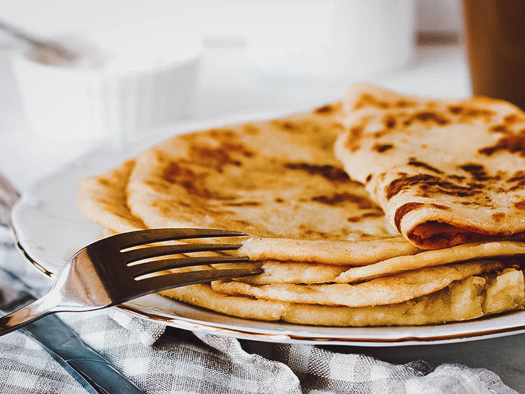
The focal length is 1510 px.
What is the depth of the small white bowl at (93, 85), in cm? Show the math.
Edge pixels: (21, 99), (197, 78)
Physical size: about 9.3 cm
Size in the image = sqrt((197 - 21)^2 + (99 - 78)^2) = 177 px
Depth = focal length * physical size / size in the image = 1510 * 9.3 / 177 = 79.3 cm
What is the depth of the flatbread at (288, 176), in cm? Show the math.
Edge pixels: (126, 191), (415, 251)
Physical size: about 12.0 cm
Size in the image = sqrt((415 - 126)^2 + (251 - 191)^2) = 295 px
Depth = focal length * physical size / size in the image = 1510 * 12.0 / 295 = 61.4 cm
